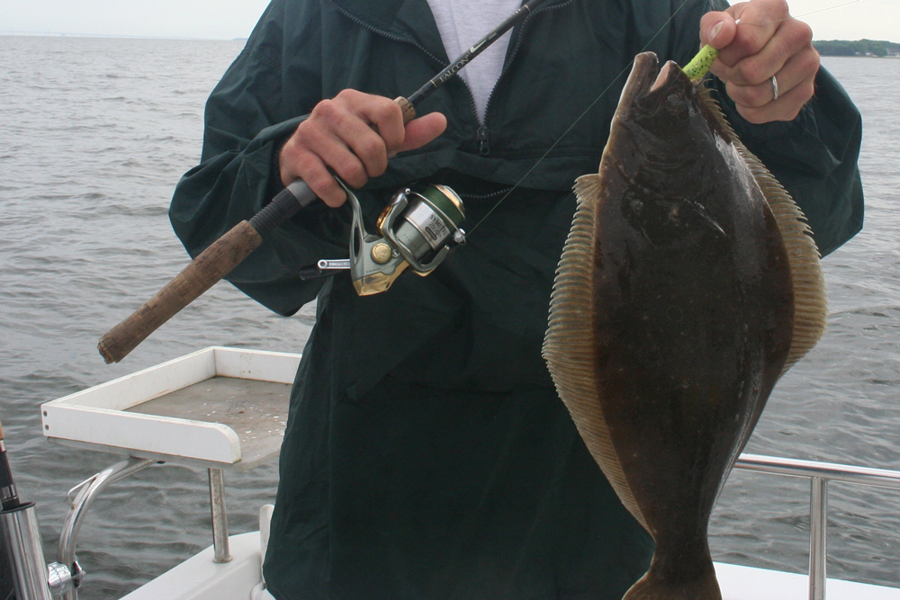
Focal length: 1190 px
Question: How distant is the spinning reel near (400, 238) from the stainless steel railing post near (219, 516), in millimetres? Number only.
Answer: 808

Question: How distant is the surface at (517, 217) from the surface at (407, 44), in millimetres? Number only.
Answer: 167

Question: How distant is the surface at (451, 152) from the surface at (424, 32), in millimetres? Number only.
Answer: 100

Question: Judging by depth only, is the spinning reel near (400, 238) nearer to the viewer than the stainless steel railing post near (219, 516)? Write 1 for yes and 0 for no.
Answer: 1

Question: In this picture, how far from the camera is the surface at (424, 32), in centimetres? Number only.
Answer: 96.2

